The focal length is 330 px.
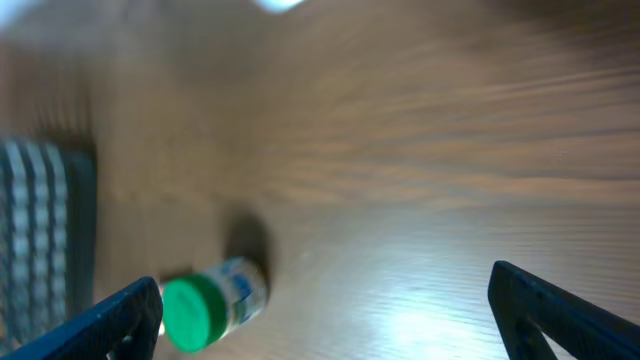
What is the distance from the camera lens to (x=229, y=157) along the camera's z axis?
36.2 cm

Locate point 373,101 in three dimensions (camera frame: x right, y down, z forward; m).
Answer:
(0.049, -0.066, 0.280)

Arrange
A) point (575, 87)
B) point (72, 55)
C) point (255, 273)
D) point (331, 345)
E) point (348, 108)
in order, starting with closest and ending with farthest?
point (575, 87), point (348, 108), point (331, 345), point (255, 273), point (72, 55)

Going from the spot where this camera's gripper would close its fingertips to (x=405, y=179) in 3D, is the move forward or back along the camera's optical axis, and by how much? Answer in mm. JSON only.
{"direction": "forward", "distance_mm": 175}

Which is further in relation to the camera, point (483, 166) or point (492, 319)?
point (483, 166)

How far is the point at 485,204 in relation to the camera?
0.242 metres

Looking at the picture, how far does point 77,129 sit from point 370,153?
0.494m

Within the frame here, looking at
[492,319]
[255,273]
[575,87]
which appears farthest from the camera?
[255,273]

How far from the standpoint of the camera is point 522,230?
0.758ft

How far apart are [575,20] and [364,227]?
210mm

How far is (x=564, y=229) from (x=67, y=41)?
69.6cm

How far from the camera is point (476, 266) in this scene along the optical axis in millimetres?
246

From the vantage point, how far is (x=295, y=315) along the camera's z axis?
12.96 inches

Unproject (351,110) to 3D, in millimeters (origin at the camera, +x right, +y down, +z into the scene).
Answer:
(31, -61, 290)

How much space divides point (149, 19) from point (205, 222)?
0.274 m

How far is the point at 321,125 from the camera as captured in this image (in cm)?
30.5

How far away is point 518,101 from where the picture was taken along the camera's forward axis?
9.00 inches

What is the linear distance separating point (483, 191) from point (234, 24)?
0.297 metres

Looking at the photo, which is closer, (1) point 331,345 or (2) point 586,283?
(2) point 586,283

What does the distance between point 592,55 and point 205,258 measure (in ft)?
1.315

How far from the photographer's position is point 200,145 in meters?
0.383

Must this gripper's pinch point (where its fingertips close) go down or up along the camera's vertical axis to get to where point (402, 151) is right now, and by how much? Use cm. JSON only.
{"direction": "up", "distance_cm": 5.7}

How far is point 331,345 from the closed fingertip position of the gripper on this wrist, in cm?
25.0

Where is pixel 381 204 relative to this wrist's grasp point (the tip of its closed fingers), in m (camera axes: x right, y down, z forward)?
(0.056, -0.013, 0.186)

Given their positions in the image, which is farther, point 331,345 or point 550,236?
point 331,345

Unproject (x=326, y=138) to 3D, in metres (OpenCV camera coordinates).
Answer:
(0.009, -0.037, 0.303)

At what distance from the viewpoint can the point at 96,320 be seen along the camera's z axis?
0.066 metres
